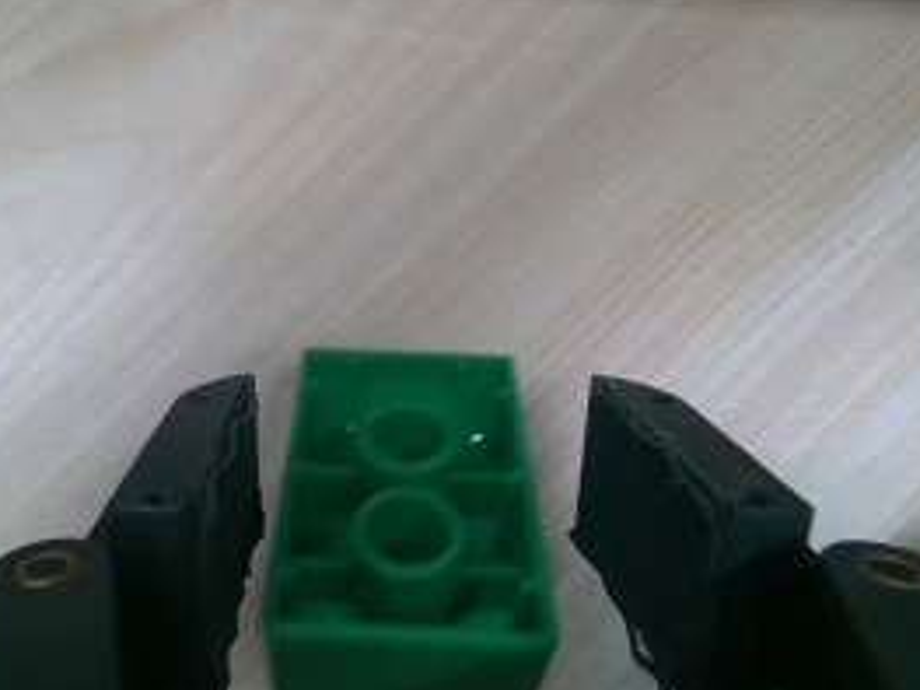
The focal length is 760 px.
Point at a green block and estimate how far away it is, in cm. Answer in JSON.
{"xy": [407, 618], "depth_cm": 8.0}
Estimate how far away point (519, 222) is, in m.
0.125
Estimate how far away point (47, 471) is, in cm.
12.0
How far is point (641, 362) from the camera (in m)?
0.120
